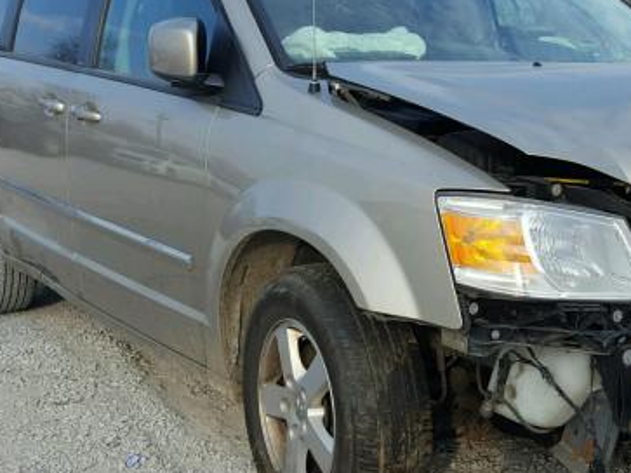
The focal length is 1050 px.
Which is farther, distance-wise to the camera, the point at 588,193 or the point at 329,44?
the point at 329,44

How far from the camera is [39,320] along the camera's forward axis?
552cm

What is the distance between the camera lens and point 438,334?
8.86 feet

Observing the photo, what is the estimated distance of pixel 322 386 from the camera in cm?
288

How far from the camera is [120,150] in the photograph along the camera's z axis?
375 cm

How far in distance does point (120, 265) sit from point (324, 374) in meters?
1.29

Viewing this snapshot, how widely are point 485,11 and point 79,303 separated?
2035 millimetres

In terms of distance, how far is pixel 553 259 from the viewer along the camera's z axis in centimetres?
245

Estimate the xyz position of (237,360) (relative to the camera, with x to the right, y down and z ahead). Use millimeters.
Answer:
(-247, 395, 3391)

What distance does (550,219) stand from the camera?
247 centimetres

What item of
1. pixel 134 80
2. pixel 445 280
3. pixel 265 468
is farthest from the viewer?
pixel 134 80

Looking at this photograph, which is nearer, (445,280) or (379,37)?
(445,280)

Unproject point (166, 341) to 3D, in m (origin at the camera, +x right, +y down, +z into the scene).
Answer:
(-0.52, 0.37, 3.73)

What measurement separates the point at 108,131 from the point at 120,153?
0.43ft

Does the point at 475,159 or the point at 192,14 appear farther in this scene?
the point at 192,14

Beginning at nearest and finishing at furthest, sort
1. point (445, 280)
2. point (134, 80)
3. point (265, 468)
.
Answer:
point (445, 280)
point (265, 468)
point (134, 80)

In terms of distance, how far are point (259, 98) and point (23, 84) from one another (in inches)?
75.2

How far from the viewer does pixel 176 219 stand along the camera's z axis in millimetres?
3452

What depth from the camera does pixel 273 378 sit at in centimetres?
313

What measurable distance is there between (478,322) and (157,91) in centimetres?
159

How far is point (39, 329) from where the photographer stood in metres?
5.36

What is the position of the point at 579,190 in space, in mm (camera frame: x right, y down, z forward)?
(651, -113, 2550)

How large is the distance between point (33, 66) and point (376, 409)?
2.63 meters
